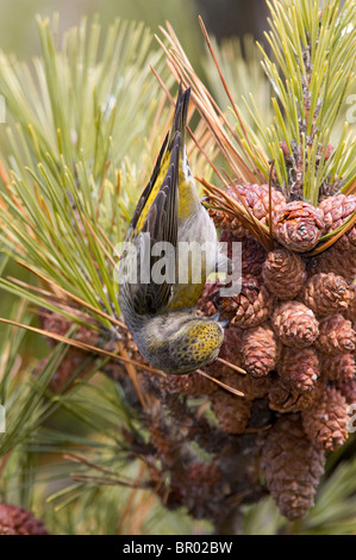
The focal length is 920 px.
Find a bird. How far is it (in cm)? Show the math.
Position in the image: (175, 282)
Edges: (170, 373), (180, 85)
Apparent size = √((180 - 170)² + (373 - 85)²) = 288 px
Real size ≈ 14.1 cm
Depth = focal length · real size / apparent size = 920 · 14.1 / 288 = 45.0 cm
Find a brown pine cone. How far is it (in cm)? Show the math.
Position in the image: (292, 467)
Edges: (285, 416), (298, 517)
Apparent size = √((298 - 285)² + (517 - 416)²) = 102 px
Real size ≈ 4.4 cm
Depth = focal length · real size / apparent size = 920 · 4.4 / 102 = 39.7 cm
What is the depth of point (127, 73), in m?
0.462
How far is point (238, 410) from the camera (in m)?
0.389
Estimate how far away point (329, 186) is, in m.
0.376
